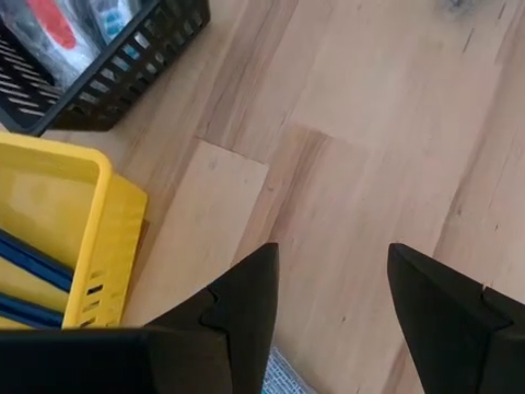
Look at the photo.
approach-axis distance from the fingertips to the yellow basket located at [42, 186] (cm): 8.6
forward gap from the fingertips along the approach axis to the black basket located at [8, 80] (cm): 7.6
the black basket located at [8, 80] horizontal side vs hand: left
hand lateral shift for the yellow basket located at [42, 186] (cm): 15.4 left
Fingers up or down in cam image for the black basket located at [8, 80]: up
